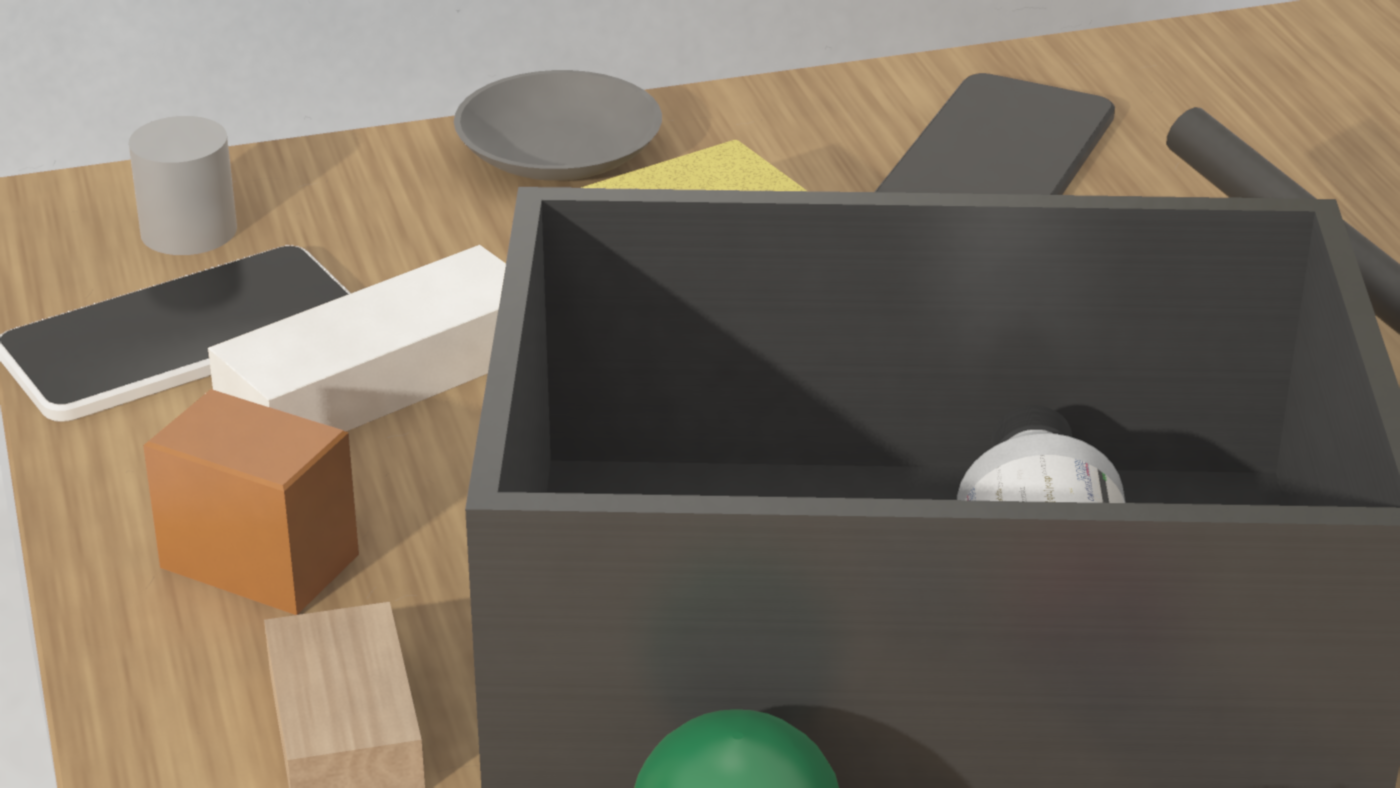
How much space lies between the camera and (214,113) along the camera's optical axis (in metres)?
1.46

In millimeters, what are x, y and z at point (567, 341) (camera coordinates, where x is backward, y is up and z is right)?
(-1025, 20, -50)

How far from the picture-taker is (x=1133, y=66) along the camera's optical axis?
1.34 meters

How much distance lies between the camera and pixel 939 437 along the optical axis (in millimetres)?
1046

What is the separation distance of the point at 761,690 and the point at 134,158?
0.45m

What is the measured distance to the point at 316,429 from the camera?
3.206 ft

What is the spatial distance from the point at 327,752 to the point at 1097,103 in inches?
22.55

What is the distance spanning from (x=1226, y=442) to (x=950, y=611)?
0.770 ft

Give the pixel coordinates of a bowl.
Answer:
[558, 123]

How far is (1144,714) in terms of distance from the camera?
34.32 inches

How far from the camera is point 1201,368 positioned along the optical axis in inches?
40.34

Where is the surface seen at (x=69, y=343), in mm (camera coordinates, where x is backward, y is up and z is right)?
(-1116, 21, -260)

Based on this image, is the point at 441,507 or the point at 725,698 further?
the point at 441,507

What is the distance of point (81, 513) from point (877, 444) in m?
0.31

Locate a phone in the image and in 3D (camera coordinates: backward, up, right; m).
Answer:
(1003, 140), at (-1.261, 0.118, 0.141)

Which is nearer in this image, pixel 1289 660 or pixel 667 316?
pixel 1289 660

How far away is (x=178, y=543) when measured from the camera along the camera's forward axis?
990 mm

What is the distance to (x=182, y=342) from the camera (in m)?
1.12

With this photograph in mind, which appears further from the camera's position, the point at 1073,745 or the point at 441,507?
the point at 441,507
